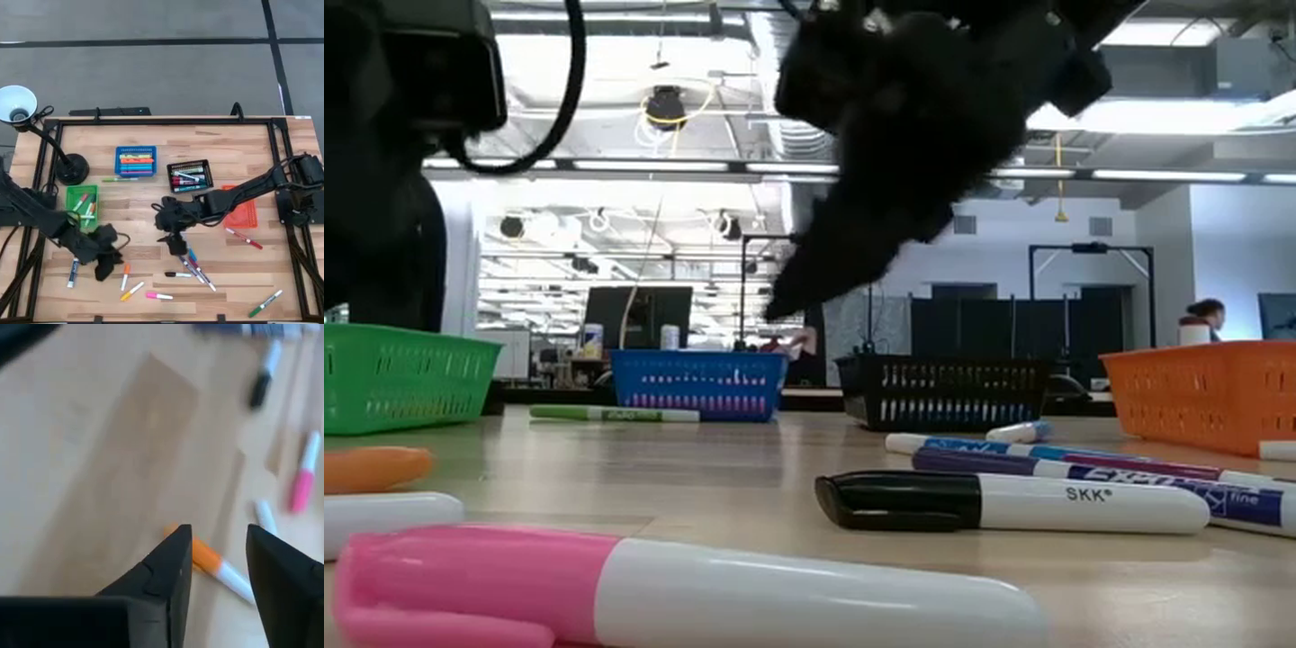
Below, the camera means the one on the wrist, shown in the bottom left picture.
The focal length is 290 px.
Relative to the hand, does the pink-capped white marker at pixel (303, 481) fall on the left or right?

right

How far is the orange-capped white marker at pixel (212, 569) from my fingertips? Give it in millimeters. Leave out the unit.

72

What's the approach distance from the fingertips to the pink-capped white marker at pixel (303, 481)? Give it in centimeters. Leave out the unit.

12.8

